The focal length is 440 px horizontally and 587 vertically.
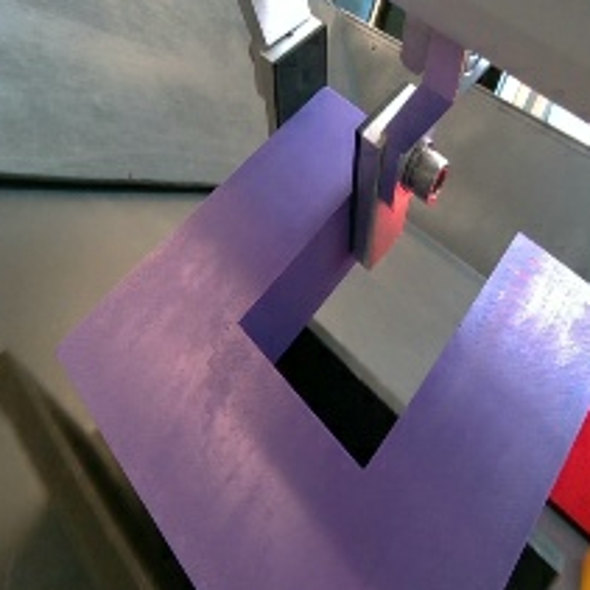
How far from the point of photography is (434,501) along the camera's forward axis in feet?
0.281

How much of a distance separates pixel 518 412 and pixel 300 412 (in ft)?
0.155

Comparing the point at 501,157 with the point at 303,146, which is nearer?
the point at 303,146

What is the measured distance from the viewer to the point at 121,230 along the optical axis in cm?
25.3

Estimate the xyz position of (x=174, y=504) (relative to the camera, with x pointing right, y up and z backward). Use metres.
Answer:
(-0.024, -0.032, -0.089)

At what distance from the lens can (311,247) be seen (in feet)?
0.389

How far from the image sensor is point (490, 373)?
0.096 meters

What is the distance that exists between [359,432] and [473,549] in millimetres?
57

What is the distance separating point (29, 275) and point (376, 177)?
16.0 centimetres

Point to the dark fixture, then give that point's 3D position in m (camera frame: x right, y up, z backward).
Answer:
(325, 404), at (0.010, -0.027, -0.144)

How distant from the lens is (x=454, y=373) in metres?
0.097

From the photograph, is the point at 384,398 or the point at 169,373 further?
the point at 384,398

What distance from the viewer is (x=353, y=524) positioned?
8.5cm

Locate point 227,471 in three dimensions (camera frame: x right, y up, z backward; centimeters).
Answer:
(-1.4, -2.7, -9.1)

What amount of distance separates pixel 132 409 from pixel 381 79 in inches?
21.85

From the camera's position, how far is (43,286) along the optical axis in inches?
7.56

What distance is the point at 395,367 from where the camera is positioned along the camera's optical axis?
0.266m

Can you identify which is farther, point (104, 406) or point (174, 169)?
point (174, 169)
